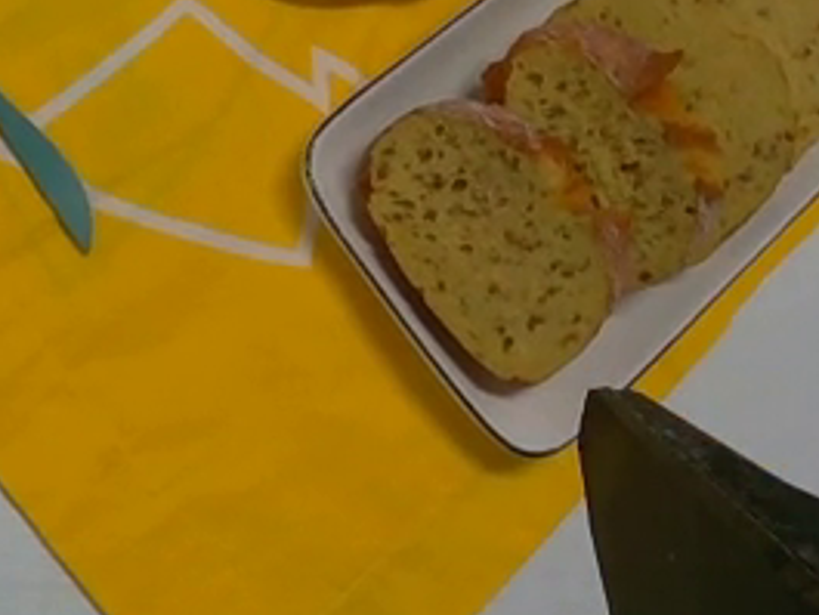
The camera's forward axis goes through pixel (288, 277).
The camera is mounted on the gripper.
### quick one: x, y, z of the bread slice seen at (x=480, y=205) from the camera in centimeters? axes x right, y down, z forward.
(7.0, -2.6, 44.2)

